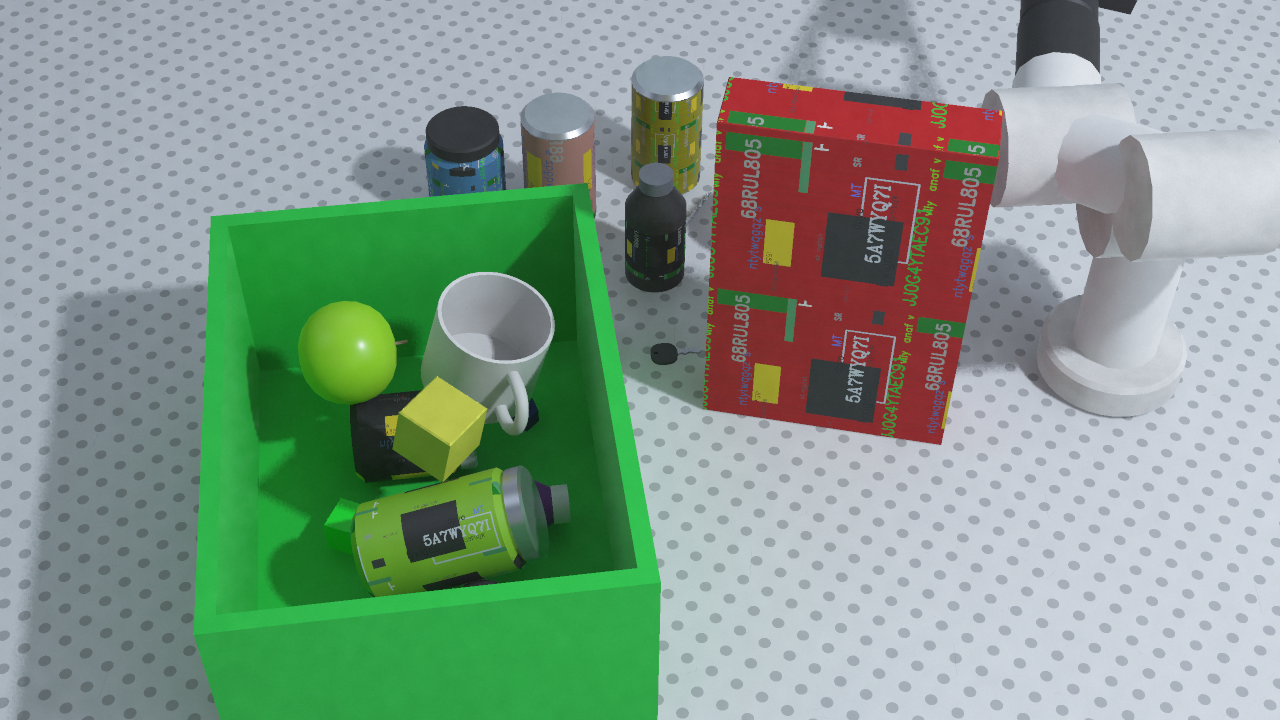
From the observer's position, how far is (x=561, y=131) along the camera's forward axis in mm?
1528

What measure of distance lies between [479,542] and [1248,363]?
0.705 meters

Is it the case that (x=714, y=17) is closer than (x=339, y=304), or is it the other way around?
(x=339, y=304)

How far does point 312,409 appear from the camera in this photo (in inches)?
57.56

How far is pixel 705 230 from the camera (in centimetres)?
162.2

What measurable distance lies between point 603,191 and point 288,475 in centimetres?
43.3

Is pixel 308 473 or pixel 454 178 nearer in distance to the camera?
pixel 308 473

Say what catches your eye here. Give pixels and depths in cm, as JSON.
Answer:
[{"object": "can", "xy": [667, 118], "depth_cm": 157.8}, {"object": "jar", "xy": [464, 152], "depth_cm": 154.9}]

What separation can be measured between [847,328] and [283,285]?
459mm

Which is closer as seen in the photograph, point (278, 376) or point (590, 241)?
point (590, 241)

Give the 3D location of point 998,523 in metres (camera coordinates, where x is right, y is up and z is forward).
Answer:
(0.285, -0.130, 1.387)

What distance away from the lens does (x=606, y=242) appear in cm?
161.0

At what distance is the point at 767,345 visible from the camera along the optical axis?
1.398m

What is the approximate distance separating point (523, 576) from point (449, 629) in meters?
0.207

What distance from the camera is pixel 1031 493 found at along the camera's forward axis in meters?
1.408

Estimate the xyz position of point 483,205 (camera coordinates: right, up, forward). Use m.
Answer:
(-0.125, 0.123, 1.392)

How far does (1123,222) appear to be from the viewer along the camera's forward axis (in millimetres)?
1295

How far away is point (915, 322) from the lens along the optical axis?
1347mm
